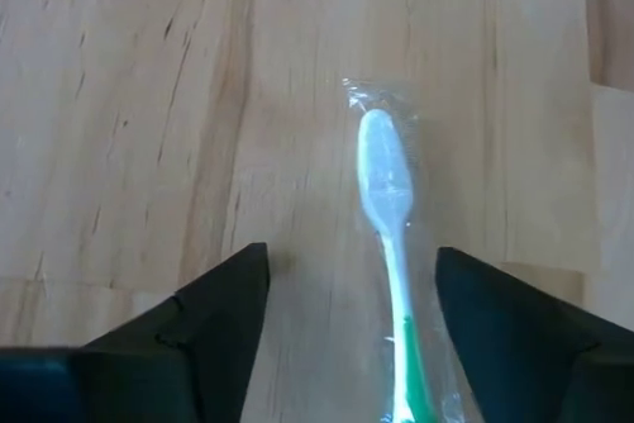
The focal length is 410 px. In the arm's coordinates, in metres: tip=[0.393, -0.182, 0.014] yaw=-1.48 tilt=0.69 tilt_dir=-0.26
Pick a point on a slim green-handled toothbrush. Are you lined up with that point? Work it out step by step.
Slim green-handled toothbrush: at (390, 238)
Where the gripper would land if lowered vertically: (351, 269)
Error right in the picture ≈ 0.010 m
Error up in the picture ≈ 0.008 m
Picture right, in the arm's axes = (cos(yaw), sin(yaw)) = (cos(-1.48), sin(-1.48)) = (0.091, -0.996)
Picture up, in the arm's axes = (-sin(yaw), cos(yaw)) = (0.996, 0.091)
Move = error right * picture right + error up * picture up = 0.010 * (0.091, -0.996) + 0.008 * (0.996, 0.091) = (0.009, -0.009) m
New position = tip + move = (0.393, -0.182) + (0.009, -0.009) = (0.402, -0.191) m
Distance to move = sqrt(0.009^2 + (-0.009)^2) = 0.013 m
Lined up (within 0.02 m)? 0.013 < 0.02, so yes
